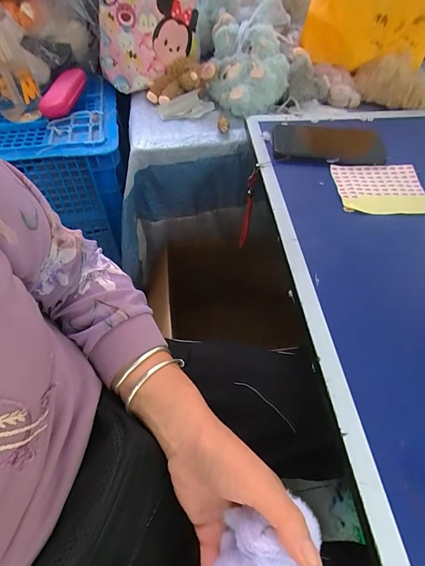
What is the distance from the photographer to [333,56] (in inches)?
28.42

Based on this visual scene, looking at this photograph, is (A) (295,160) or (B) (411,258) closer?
(B) (411,258)

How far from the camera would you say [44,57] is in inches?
23.44

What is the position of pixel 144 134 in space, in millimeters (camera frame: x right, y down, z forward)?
(-119, -261, 558)

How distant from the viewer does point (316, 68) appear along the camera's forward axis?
0.596m

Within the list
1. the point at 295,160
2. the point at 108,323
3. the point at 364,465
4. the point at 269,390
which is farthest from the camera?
the point at 295,160

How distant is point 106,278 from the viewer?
0.337 meters

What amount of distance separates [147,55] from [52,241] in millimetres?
472

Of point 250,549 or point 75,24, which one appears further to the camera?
point 75,24

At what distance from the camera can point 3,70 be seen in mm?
523

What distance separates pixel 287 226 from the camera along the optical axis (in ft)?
1.277

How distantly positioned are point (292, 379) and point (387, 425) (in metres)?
0.273

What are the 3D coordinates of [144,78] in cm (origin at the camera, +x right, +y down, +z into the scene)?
(-12.8, -38.6, 60.0)

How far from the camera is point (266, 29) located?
1.928 feet

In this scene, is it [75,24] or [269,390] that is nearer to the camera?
[269,390]

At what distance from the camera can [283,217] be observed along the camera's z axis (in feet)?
1.285

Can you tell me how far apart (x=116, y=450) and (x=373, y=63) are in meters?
0.778

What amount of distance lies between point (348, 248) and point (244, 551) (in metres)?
0.362

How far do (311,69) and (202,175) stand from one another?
0.910ft

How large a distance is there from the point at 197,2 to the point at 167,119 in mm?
208

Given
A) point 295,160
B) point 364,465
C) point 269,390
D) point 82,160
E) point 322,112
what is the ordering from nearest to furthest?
1. point 364,465
2. point 269,390
3. point 295,160
4. point 82,160
5. point 322,112

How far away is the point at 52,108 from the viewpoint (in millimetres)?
541

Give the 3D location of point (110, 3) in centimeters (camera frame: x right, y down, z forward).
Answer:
(-16.9, -46.5, 52.9)
